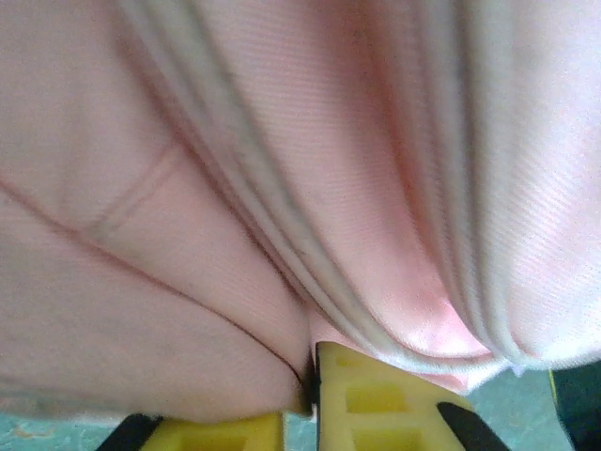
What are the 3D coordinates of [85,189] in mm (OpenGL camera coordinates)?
(-37, 7, -65)

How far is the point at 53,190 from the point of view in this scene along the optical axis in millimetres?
64

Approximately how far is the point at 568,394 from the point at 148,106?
0.789ft

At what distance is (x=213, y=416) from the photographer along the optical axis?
73mm

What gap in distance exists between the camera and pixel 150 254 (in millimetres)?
70

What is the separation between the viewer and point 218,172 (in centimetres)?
7.3

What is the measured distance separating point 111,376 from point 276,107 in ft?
0.192

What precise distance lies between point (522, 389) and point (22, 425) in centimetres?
35.7

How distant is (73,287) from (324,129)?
5.5 centimetres

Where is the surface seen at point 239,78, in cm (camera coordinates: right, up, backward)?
(-0.9, 2.5, -6.2)

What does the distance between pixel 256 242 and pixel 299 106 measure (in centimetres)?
3.2

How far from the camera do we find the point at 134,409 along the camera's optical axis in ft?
0.232

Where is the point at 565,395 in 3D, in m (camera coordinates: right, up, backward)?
(0.144, -0.090, -0.195)

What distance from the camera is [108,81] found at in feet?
0.215

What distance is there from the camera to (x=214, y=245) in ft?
0.246

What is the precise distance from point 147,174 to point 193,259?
0.018 metres

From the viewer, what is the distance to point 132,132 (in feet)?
0.222

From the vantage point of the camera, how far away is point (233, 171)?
0.238ft
